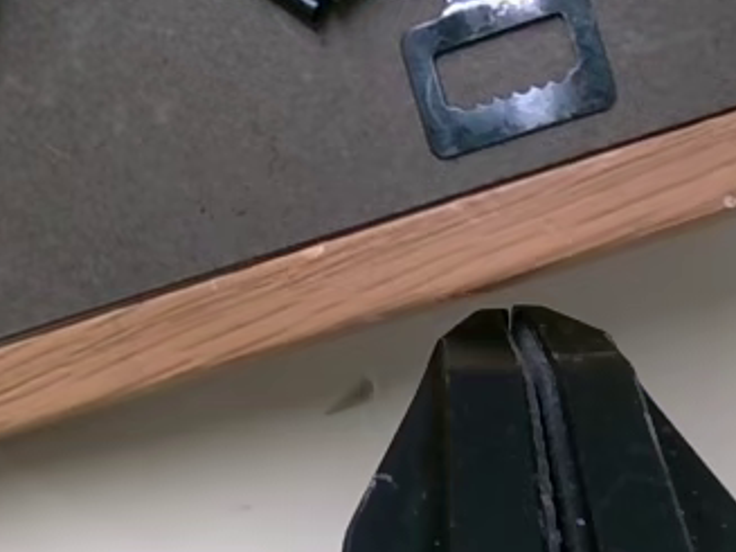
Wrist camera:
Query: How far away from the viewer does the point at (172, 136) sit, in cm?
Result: 11.3
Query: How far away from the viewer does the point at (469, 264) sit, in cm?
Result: 10.1
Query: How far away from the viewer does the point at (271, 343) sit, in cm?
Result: 10.5
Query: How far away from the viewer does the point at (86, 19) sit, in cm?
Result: 11.6
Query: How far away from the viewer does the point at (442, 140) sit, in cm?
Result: 10.5
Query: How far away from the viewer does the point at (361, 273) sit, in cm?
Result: 10.4
